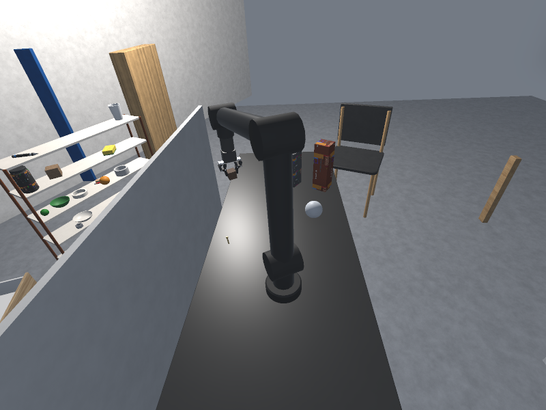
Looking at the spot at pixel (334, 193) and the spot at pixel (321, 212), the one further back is the spot at pixel (334, 193).
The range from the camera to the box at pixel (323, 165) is 1.131 m.
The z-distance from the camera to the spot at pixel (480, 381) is 1.332 m.
